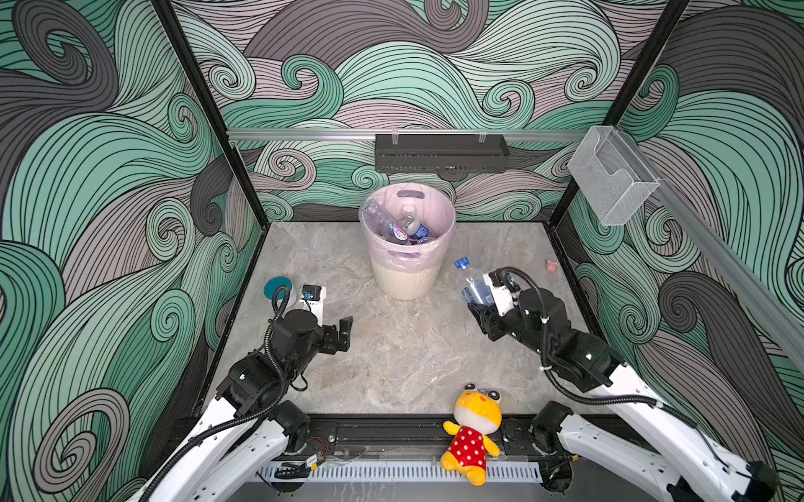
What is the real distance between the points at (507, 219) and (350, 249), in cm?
66.4
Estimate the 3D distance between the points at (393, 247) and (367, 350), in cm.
34.0
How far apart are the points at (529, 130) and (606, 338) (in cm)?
70.8
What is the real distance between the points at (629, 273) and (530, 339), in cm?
56.0
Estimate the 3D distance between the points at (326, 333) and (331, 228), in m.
0.655
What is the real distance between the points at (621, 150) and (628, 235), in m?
0.247
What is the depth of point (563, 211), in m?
1.203
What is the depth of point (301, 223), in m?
1.243
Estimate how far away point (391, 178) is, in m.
1.119
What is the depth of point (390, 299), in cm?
101.3
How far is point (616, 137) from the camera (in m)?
0.886
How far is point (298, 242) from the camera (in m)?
1.175
